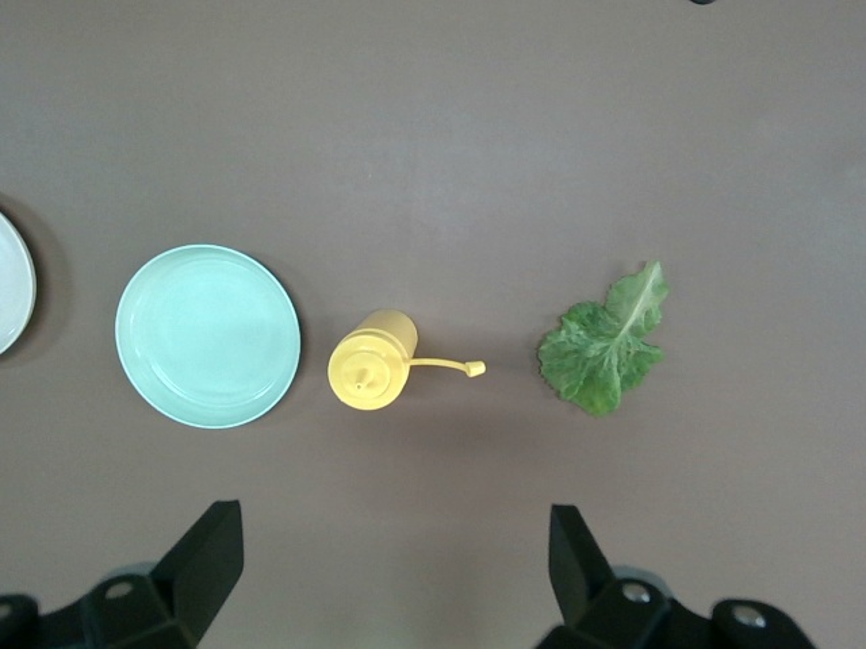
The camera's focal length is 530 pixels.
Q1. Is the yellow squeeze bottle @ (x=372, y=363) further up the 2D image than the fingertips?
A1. Yes

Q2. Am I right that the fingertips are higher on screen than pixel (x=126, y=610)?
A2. Yes

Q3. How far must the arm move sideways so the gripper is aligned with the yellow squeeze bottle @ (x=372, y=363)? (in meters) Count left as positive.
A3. 0.035

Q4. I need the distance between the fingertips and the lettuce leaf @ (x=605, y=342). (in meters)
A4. 0.433

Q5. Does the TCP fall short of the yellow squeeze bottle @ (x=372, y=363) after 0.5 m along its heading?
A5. No

